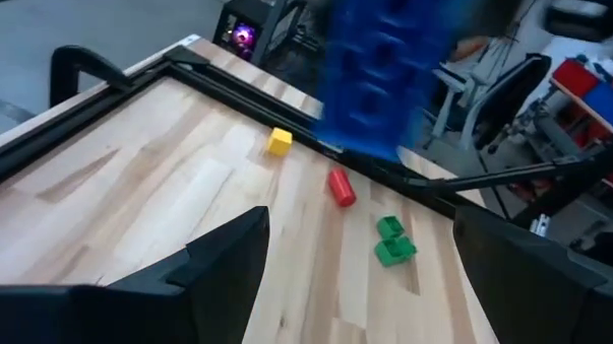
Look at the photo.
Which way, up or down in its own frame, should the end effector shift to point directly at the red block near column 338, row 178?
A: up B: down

B

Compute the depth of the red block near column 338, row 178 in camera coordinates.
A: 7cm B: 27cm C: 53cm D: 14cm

C

